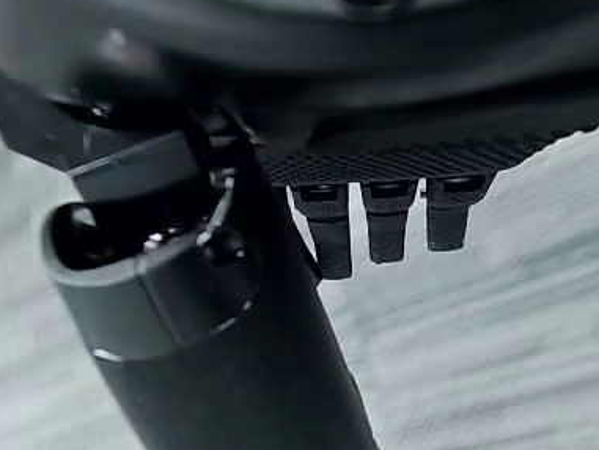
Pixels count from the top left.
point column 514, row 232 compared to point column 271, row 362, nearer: Point column 271, row 362
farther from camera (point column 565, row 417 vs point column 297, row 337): Point column 565, row 417
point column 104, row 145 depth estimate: 6.0 cm
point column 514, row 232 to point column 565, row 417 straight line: 22.2 cm
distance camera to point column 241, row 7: 4.7 cm
